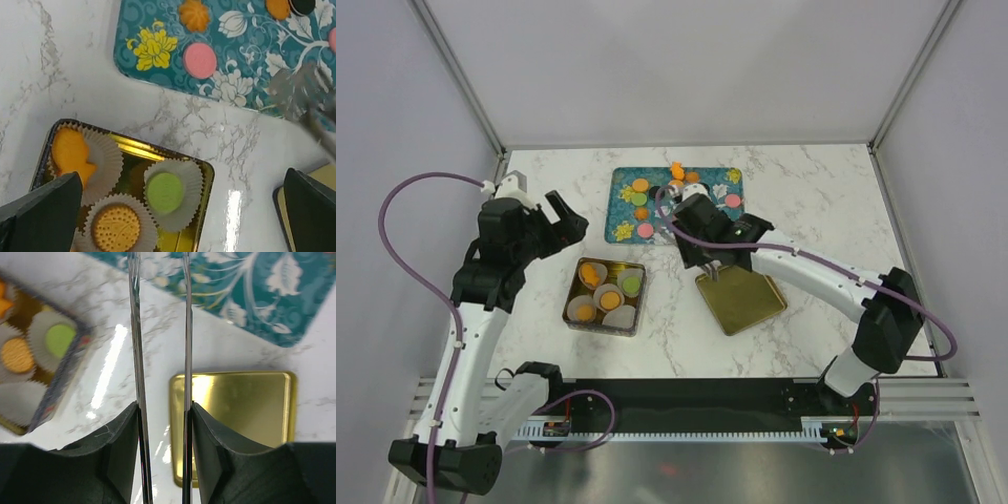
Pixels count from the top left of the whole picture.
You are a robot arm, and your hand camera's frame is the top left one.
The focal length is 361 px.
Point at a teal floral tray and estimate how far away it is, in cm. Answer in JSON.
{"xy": [252, 50], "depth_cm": 48.4}
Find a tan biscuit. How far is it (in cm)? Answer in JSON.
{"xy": [116, 229], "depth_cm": 36.7}
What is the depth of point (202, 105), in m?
0.446
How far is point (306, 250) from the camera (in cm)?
12.2
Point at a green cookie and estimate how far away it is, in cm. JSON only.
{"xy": [165, 190], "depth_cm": 39.9}
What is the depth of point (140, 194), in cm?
37.4
